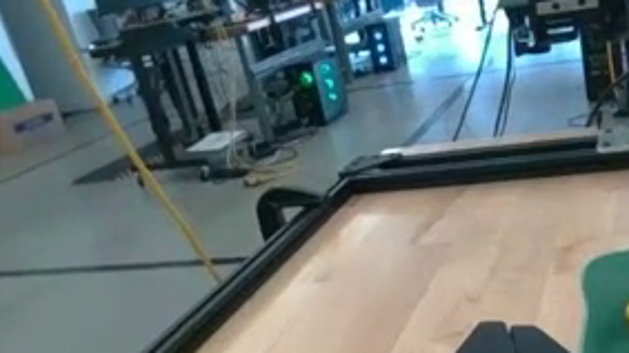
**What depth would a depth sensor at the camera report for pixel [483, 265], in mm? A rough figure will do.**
I'd say 566 millimetres.

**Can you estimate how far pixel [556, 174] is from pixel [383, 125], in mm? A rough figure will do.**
3321 millimetres

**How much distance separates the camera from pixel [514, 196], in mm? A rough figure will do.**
691 millimetres or so.

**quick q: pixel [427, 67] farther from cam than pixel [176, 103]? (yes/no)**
yes

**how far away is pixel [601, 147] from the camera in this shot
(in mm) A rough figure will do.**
Close to 713 millimetres.

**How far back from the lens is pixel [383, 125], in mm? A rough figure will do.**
Depth: 4027 millimetres.

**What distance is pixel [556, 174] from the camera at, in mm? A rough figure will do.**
It's about 721 millimetres away.

